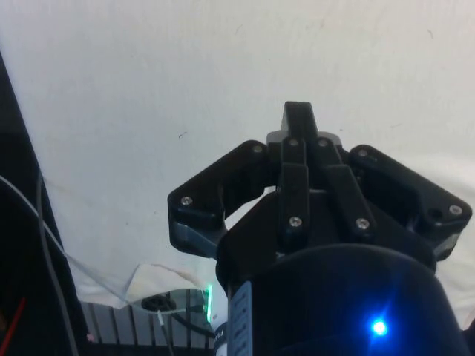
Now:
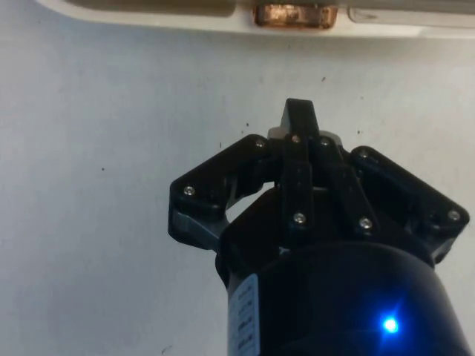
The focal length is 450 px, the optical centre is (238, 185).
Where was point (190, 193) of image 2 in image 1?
moved
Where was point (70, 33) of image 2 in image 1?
out of view
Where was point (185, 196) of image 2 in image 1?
moved
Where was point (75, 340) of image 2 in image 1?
[112, 125]
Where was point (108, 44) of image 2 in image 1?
out of view
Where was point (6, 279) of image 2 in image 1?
[53, 72]
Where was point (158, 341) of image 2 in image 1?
[178, 128]
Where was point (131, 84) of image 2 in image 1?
out of view
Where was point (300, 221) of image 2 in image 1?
moved
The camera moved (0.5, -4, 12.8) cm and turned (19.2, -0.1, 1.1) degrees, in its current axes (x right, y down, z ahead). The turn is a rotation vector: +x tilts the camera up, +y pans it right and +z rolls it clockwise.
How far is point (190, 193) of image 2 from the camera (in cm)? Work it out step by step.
Match in image 1: it moved, so can't triangulate
Estimated depth: about 15.6 cm
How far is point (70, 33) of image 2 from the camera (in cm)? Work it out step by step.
Match in image 1: out of view, so can't triangulate
Estimated depth: about 38.8 cm
